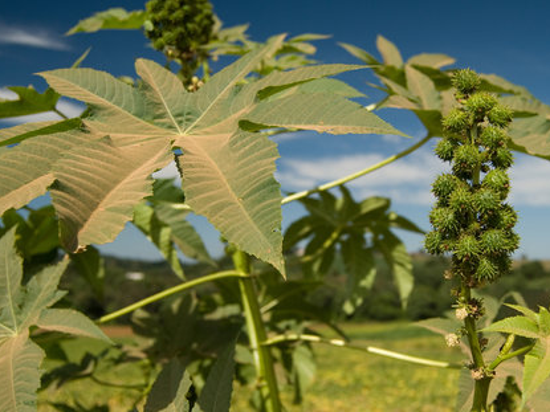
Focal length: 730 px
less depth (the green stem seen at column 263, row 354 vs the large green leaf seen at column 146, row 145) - the large green leaf
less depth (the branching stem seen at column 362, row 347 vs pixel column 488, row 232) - pixel column 488, row 232
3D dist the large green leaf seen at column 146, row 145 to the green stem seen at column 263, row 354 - 28.9 centimetres
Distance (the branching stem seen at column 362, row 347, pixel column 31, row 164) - 35.7 centimetres
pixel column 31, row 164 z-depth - 51.8 centimetres
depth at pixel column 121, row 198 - 49.1 centimetres
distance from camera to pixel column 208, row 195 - 48.3 centimetres
